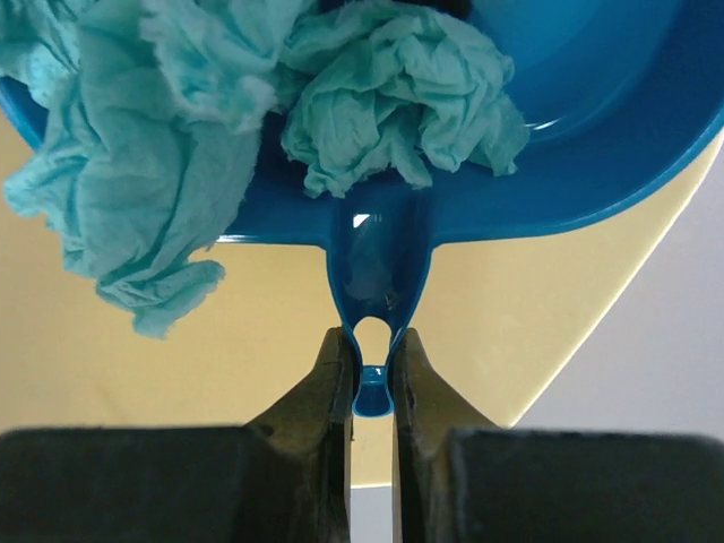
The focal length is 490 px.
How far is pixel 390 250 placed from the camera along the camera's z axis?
0.350 ft

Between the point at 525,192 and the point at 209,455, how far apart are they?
84 millimetres

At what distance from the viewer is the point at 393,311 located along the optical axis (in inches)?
4.41

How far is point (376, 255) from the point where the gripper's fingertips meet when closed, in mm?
48

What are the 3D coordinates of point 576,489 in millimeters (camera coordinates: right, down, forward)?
(14, 14, 31)

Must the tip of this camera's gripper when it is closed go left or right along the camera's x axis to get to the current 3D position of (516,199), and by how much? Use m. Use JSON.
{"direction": "right", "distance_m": 0.028}

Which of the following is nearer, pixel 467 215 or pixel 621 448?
pixel 621 448

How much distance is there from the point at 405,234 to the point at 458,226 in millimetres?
12

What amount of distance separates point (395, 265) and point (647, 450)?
7.8 centimetres

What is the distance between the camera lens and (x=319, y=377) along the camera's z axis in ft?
0.327

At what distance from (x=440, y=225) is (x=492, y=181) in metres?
0.016

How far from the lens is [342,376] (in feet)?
0.333

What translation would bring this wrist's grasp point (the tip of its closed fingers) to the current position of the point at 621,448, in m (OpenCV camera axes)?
(0.014, -0.008, -0.117)

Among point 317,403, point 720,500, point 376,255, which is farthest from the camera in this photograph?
point 376,255

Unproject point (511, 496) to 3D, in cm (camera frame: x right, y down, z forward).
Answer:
(1.0, 1.4, 3.1)

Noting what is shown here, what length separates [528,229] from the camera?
3.73 inches

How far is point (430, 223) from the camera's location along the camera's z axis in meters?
0.100

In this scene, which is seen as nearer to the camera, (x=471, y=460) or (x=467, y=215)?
(x=471, y=460)

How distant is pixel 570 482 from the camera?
31 millimetres

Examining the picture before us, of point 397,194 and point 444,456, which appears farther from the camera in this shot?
point 397,194

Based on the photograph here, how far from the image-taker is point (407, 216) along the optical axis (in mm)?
104

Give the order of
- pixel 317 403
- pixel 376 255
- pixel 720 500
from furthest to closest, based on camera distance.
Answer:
pixel 376 255 → pixel 317 403 → pixel 720 500

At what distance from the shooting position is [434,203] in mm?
102

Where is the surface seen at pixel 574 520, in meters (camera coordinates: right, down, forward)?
(0.013, 0.016, 0.030)

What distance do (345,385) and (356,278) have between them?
25 mm

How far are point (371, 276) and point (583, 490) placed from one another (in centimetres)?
8.1
